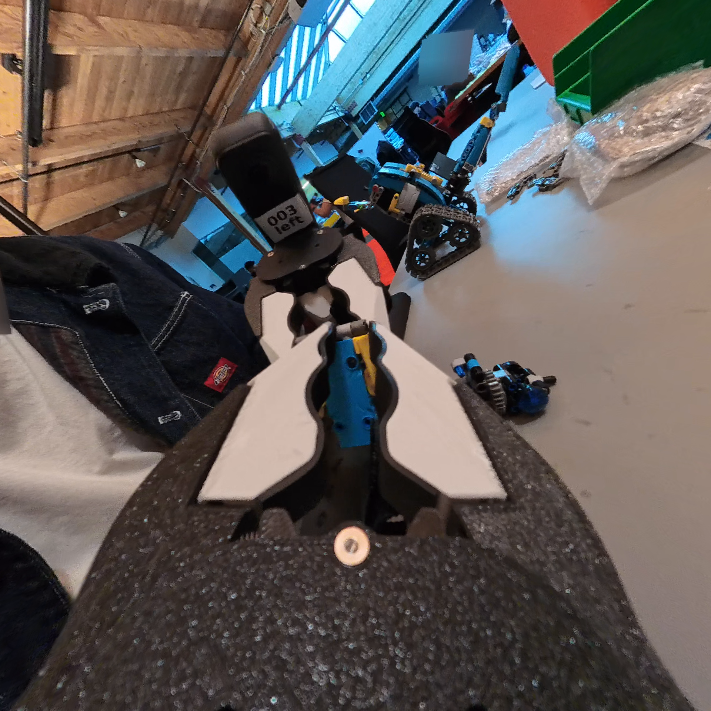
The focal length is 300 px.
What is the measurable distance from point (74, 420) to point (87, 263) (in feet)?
0.50

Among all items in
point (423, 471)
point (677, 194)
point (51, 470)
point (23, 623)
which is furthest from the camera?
point (51, 470)

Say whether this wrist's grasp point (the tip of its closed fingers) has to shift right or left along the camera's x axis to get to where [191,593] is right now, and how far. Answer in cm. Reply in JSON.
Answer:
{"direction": "left", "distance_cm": 2.4}

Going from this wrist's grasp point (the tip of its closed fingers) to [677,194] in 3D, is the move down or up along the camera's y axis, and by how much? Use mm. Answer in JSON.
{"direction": "up", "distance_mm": 107}

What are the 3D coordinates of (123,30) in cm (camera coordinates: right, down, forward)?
(-227.1, -318.3, 292.5)

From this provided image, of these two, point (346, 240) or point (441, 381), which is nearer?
point (441, 381)

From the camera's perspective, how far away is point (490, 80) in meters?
2.33

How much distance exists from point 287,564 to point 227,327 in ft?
1.27

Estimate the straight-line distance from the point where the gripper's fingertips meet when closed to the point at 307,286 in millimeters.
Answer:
91

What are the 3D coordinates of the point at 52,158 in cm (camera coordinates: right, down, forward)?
(-327.8, -213.2, 322.6)

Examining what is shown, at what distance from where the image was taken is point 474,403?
0.286 ft

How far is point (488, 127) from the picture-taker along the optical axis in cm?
36.9

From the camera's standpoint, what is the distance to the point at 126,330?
31.6 cm

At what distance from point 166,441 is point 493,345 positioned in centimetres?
32.1

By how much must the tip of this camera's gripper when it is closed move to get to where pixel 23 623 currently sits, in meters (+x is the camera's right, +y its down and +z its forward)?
(-0.220, 0.193, 0.046)

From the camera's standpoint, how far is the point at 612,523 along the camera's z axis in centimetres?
12.3

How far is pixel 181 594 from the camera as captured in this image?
46mm

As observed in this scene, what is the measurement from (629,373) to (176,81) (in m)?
5.91

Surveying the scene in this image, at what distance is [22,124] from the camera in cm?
267.5

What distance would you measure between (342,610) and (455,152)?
148.8 cm

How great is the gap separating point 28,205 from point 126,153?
1449 millimetres

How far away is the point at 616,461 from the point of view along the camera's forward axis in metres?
0.14

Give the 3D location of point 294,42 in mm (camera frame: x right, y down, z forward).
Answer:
(-997, -5156, 4912)

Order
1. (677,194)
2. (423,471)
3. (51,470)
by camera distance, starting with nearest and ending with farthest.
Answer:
1. (423,471)
2. (677,194)
3. (51,470)

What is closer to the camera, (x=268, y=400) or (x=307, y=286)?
(x=268, y=400)

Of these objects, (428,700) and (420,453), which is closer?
(428,700)

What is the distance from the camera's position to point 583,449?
15.0 cm
